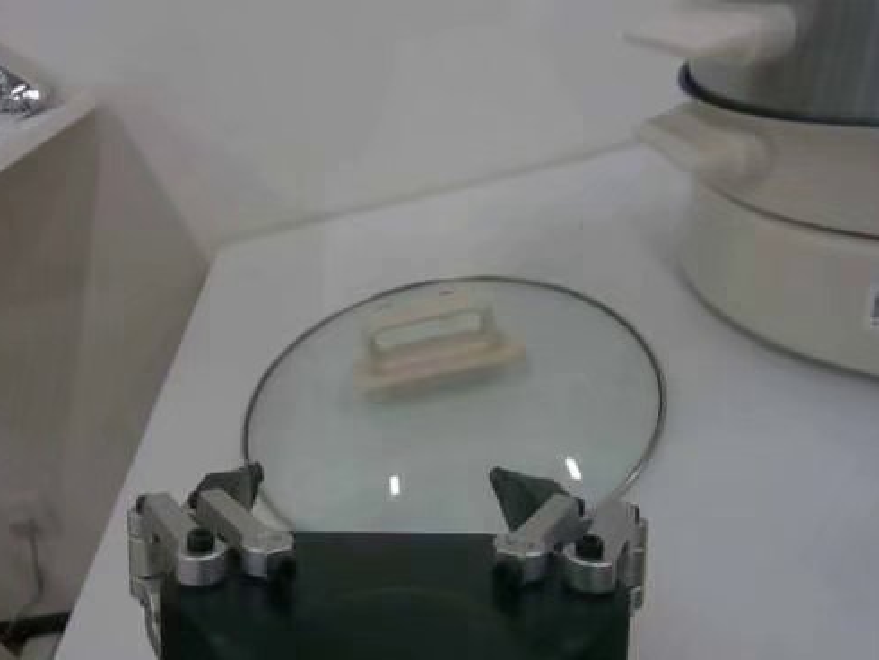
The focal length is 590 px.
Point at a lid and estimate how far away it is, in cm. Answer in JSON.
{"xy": [467, 377], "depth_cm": 41.1}
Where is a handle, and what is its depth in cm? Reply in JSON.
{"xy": [741, 34], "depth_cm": 27.9}
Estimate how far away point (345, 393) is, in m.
0.430
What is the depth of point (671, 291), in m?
0.437
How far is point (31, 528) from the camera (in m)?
1.022
